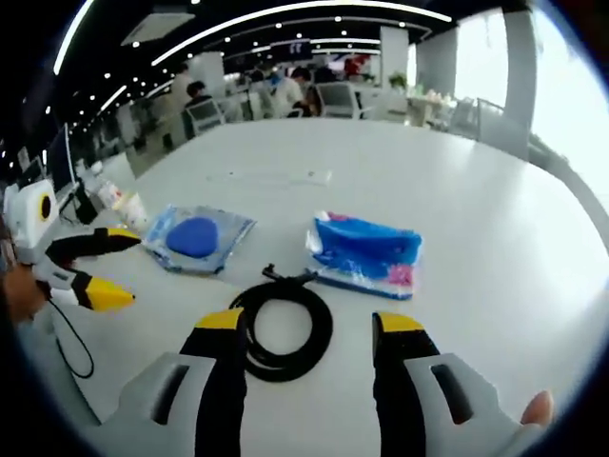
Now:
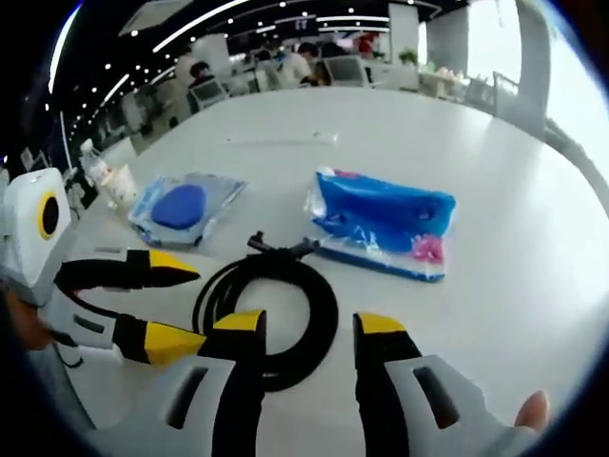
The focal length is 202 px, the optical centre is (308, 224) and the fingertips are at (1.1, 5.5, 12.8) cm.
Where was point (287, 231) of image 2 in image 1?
[291, 263]
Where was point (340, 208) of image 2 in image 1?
[333, 246]
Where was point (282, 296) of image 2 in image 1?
[290, 313]
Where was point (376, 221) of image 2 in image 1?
[361, 255]
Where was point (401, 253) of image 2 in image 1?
[379, 279]
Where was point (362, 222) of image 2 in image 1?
[350, 256]
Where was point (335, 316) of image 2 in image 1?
[330, 327]
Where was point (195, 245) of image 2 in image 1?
[215, 273]
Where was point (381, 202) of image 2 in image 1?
[364, 241]
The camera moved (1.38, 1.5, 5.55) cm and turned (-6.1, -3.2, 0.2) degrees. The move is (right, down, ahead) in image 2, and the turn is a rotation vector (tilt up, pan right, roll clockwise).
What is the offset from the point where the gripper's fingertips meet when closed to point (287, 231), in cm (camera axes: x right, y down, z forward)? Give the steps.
Match in image 1: (291, 263)
Lens distortion: small
With the camera's turn undone = (291, 263) rotated by (6.1, 3.2, -0.2) degrees = (303, 241)
Parallax in x = 303 - 287 = 16 px
Pixels from centre = 303 - 308 = -5 px
Depth = (focal length · move right - pixels from centre · move ahead) / parallax = (202 · 1.38 - (-5) · 5.55) / 16 = (278.76 - (-27.75)) / 16 = 306.51 / 16 = 19.2 cm
Right of the camera = (x - centre x) · depth / focal length = (287 - 308) · 19.2 / 202 = -2.0 cm
Down from the camera = (y - centre y) · depth / focal length = (231 - 224) · 19.2 / 202 = 0.7 cm
From the fingertips = (right, down, depth) - fingertips = (-2.0, 0.7, 19.2) - (1.1, 5.5, 12.8) = (-3.1, -4.8, 6.4) cm
Between the fingers? no
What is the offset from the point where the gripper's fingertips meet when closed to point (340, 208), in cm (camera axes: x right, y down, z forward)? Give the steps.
Match in image 1: (333, 246)
Lens distortion: small
With the camera's turn undone = (333, 246) rotated by (6.1, 3.2, -0.2) degrees = (344, 224)
Parallax in y = 224 - 208 = 16 px
Pixels from centre = 224 - 224 = 0 px
Depth = (focal length · move down - pixels from centre · move ahead) / parallax = (202 · 1.5 - 0 · 5.55) / 16 = (303 - 0) / 16 = 303 / 16 = 18.9 cm
Right of the camera = (x - centre x) · depth / focal length = (340 - 308) · 18.9 / 202 = 3.0 cm
Down from the camera = (y - centre y) · depth / focal length = (208 - 224) · 18.9 / 202 = -1.5 cm
From the fingertips = (right, down, depth) - fingertips = (3.0, -1.5, 18.9) - (1.1, 5.5, 12.8) = (1.9, -7.0, 6.1) cm
Between the fingers? no
